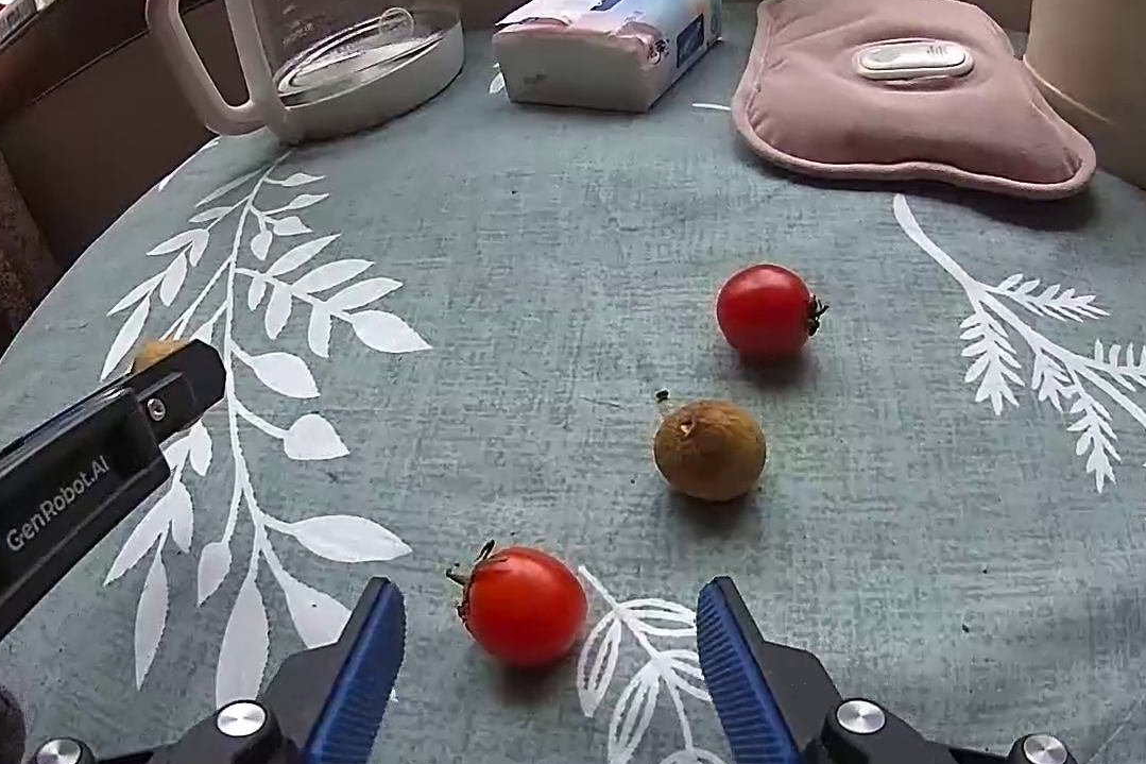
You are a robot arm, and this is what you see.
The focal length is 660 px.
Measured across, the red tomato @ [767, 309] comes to 29 mm.
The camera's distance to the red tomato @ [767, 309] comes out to 179 mm.
